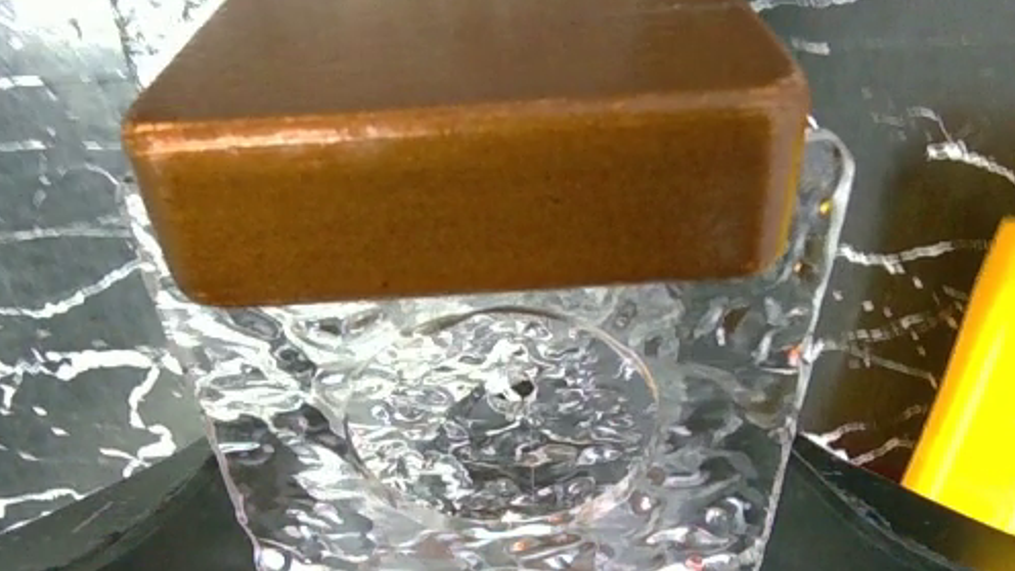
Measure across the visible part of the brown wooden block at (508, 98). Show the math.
Real span ≈ 5.5 cm
Opposite edges: (126, 121), (802, 82)
Apparent span = √((802 − 126)² + (121 − 82)²) = 677 px
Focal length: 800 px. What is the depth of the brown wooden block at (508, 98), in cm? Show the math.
Depth = focal length × real span ÷ apparent span = 800 × 5.5 ÷ 677 = 6.5 cm
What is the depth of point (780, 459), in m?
0.100
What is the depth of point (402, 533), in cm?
10.6
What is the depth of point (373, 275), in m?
0.071
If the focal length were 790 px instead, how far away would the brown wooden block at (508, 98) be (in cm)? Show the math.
Depth = focal length × real span ÷ apparent span = 790 × 5.5 ÷ 677 = 6.4 cm
